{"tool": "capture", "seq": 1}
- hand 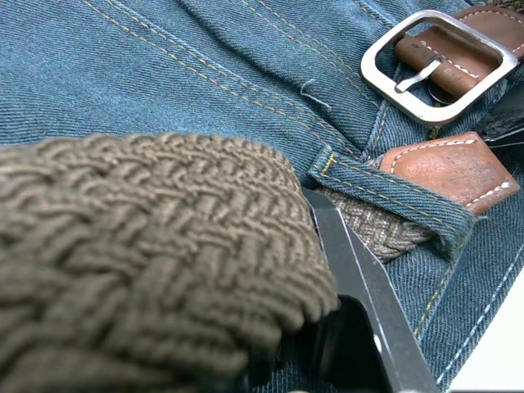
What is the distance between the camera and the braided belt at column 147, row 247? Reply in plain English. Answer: The camera is 5 cm from the braided belt at column 147, row 247.
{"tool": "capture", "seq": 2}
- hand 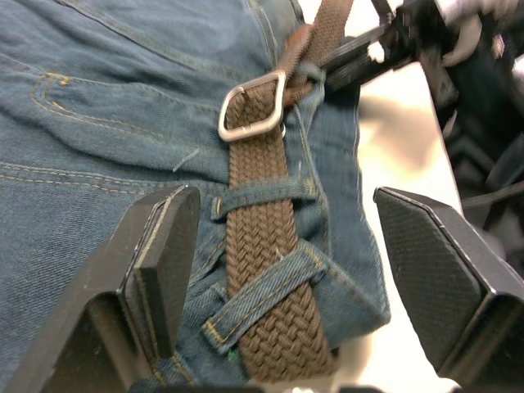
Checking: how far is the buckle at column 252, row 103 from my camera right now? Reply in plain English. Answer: Maybe 20 cm.
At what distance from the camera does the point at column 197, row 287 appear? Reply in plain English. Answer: The point at column 197, row 287 sits about 14 cm away.
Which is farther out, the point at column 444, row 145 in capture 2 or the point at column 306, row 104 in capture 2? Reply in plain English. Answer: My answer is the point at column 444, row 145 in capture 2.
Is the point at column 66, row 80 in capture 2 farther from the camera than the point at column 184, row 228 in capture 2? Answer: yes
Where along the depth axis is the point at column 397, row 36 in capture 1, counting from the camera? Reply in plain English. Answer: Close to 12 cm.
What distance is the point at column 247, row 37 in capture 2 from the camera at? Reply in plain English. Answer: It's about 29 cm away.
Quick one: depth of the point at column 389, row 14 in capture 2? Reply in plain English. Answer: The point at column 389, row 14 in capture 2 sits about 22 cm away.
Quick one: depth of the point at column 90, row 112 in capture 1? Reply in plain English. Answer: Looks like 9 cm.
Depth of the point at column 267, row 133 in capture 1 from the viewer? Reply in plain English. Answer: The depth is 10 cm.
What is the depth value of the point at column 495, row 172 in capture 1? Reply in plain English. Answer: 10 cm or so.
